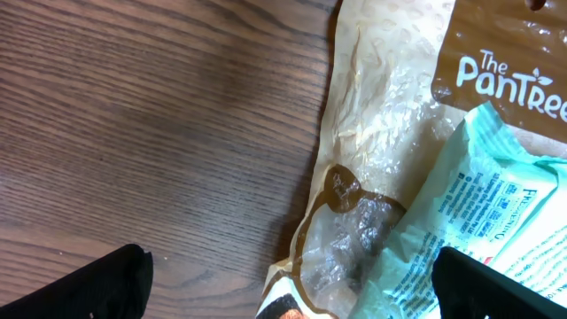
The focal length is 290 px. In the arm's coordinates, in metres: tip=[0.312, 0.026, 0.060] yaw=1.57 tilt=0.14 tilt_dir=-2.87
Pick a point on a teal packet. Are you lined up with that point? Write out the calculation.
Teal packet: at (487, 204)
Going straight down, the gripper lands at: (287, 180)
Error right in the image: about 0.067 m
Error up in the image: about 0.020 m, after correcting for the viewing angle (in raw pixels, the point is below the landing spot)
Image right, in the arm's axes = (cos(yaw), sin(yaw)) = (cos(1.57), sin(1.57)) = (0.001, 1.000)
Image up, in the arm's axes = (-sin(yaw), cos(yaw)) = (-1.000, 0.001)
Move = error right * image right + error up * image up = 0.067 * (0.001, 1.000) + 0.020 * (-1.000, 0.001) = (-0.020, 0.067) m
Goal = tip + move = (0.312, 0.026) + (-0.020, 0.067) = (0.292, 0.093) m
Distance to move = sqrt((-0.020)^2 + 0.067^2) = 0.070 m
Lined up (within 0.02 m)? 0.070 >= 0.02, so no
